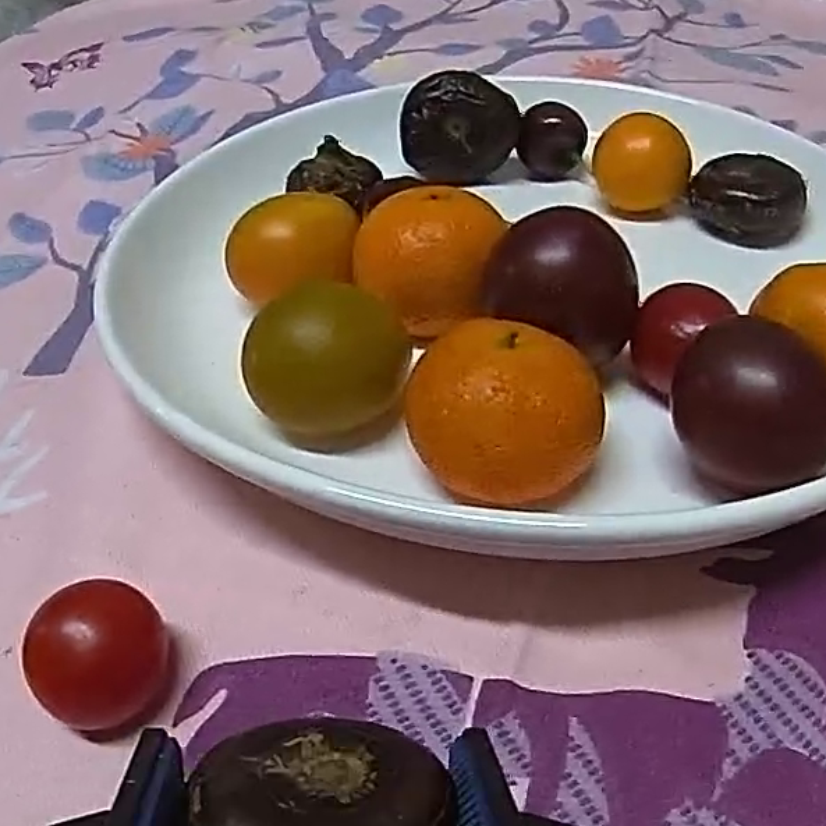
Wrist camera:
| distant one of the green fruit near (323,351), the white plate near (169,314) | white plate |
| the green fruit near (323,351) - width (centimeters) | 3.9 |
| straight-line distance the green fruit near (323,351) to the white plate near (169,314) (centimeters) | 7.4 |
